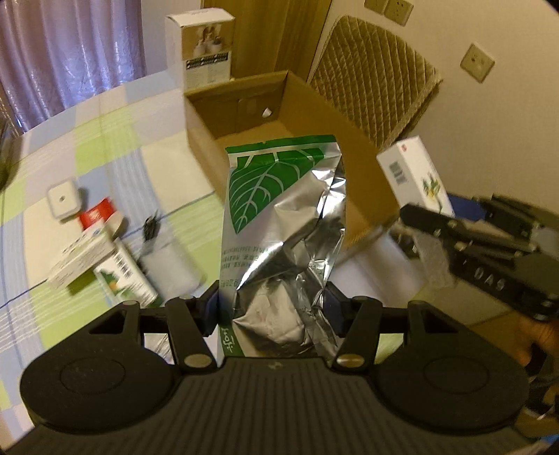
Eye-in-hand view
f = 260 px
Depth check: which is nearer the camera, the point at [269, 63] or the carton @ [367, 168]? the carton @ [367, 168]
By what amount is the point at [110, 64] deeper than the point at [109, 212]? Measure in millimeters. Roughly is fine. 690 mm
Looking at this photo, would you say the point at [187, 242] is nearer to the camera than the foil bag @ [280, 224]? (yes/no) no
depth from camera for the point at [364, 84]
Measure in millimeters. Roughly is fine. 743 mm
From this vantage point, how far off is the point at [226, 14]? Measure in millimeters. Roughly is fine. 459 mm
